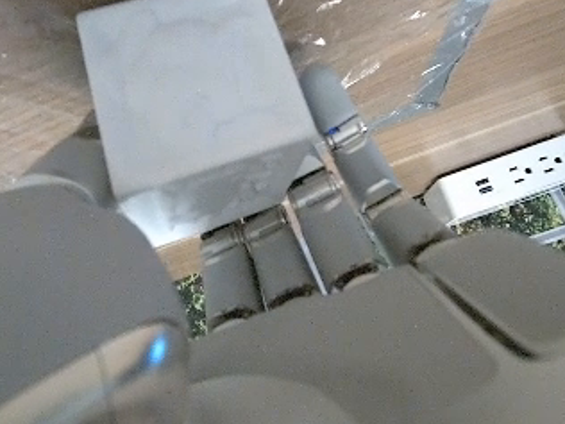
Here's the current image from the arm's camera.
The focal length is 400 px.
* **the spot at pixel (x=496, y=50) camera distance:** 22.4 centimetres
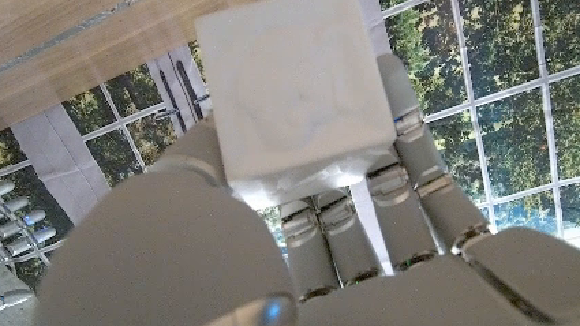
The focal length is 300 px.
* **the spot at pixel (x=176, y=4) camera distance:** 45.9 centimetres
